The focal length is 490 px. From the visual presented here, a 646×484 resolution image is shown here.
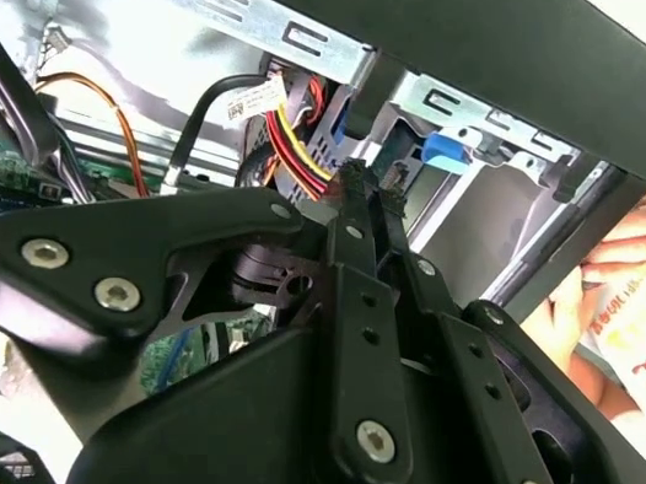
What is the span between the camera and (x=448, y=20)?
12.6cm

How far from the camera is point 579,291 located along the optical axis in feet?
1.390

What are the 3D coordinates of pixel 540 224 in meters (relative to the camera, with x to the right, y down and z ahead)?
(0.090, -0.007, 0.200)

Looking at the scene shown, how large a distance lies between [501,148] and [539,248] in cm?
4.9

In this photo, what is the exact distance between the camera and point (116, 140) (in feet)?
0.974

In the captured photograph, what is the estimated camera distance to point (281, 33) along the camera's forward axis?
4.73 inches

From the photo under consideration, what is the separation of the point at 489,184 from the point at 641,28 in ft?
0.688

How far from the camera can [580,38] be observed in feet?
0.456

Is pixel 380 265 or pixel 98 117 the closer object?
pixel 380 265

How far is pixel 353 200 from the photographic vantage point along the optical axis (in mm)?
134

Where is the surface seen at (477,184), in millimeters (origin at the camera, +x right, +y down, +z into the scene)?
(83, -31, 261)

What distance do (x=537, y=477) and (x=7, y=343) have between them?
0.252ft

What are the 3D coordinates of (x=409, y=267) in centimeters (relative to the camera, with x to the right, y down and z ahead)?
(2.2, 0.6, 12.3)

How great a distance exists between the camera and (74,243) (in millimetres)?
74

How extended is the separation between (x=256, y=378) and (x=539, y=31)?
0.123m

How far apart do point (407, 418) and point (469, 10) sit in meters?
0.106

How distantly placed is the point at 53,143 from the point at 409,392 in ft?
0.515

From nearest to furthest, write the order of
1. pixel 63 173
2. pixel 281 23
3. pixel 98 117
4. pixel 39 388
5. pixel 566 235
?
pixel 39 388 < pixel 281 23 < pixel 566 235 < pixel 63 173 < pixel 98 117

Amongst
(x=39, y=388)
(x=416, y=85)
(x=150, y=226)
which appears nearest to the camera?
(x=39, y=388)

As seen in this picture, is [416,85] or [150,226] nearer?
[150,226]

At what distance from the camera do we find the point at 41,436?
0.066 meters

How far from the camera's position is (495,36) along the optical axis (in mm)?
132

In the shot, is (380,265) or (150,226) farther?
(380,265)
